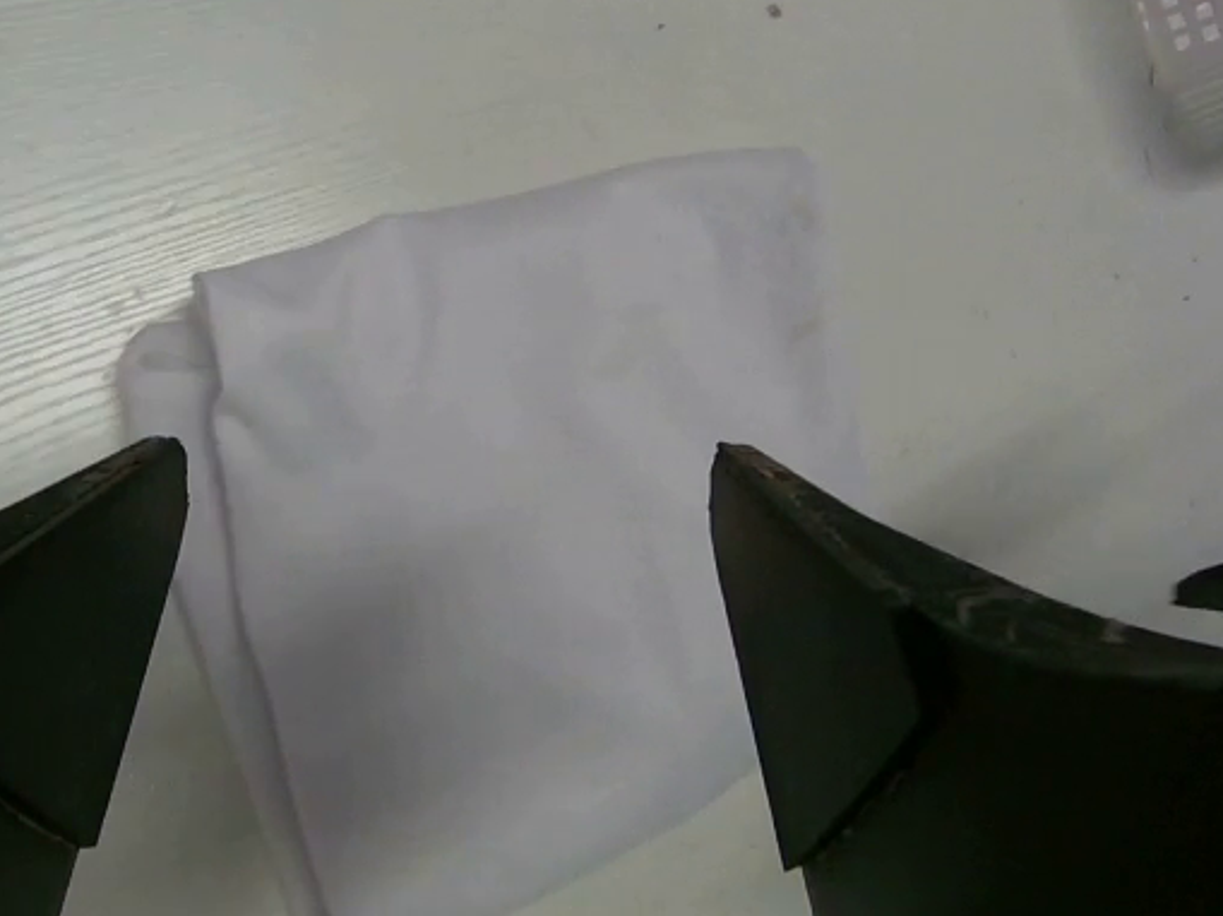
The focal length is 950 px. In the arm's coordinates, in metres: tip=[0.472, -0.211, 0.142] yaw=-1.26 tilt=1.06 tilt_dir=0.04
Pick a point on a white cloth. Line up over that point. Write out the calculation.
White cloth: at (450, 419)
Spot straight below the gripper: (252, 464)
Gap right in the picture ≈ 0.061 m
Gap up in the picture ≈ 0.014 m
Picture right, in the arm's axes = (cos(yaw), sin(yaw)) = (cos(-1.26), sin(-1.26)) = (0.306, -0.952)
Picture up, in the arm's axes = (-sin(yaw), cos(yaw)) = (0.952, 0.306)
Move = gap right × picture right + gap up × picture up = 0.061 × (0.306, -0.952) + 0.014 × (0.952, 0.306) = (0.032, -0.054) m
New position = tip + move = (0.472, -0.211) + (0.032, -0.054) = (0.504, -0.265) m
Distance to move = √(0.032² + (-0.054)²) = 0.063 m
Already lined up (within 0.02 m)? 0.063 ≥ 0.02, so no
